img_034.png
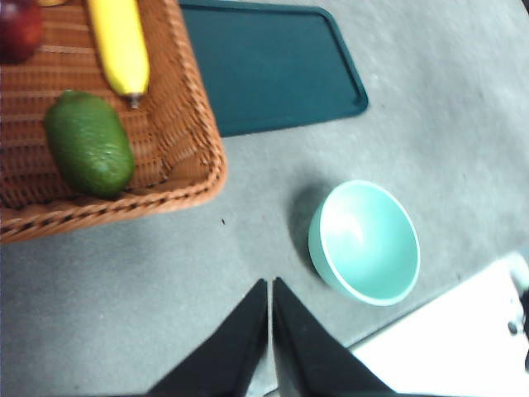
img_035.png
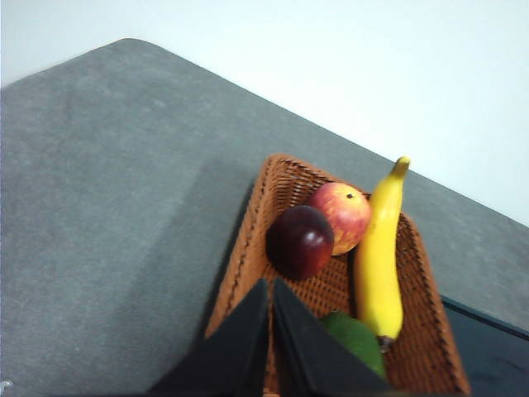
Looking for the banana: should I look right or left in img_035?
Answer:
Right.
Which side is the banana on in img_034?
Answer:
Left.
